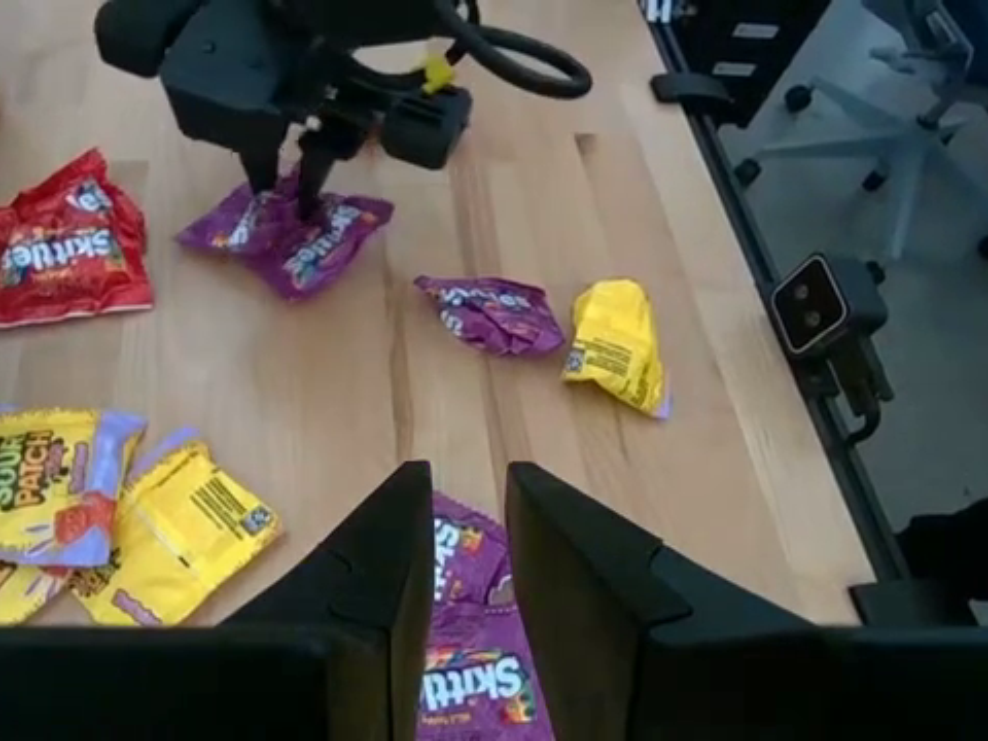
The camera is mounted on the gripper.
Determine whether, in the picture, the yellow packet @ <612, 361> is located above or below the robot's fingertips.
Above
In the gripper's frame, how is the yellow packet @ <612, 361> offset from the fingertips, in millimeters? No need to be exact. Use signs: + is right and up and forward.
89, -55, 232
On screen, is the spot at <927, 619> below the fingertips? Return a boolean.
True
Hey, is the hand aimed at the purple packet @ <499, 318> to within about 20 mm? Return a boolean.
False
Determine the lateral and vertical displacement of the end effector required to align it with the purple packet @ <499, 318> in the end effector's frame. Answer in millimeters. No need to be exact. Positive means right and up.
32, -38
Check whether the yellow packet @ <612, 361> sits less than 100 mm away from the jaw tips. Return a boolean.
False
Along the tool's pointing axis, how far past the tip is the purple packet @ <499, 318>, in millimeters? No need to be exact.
254
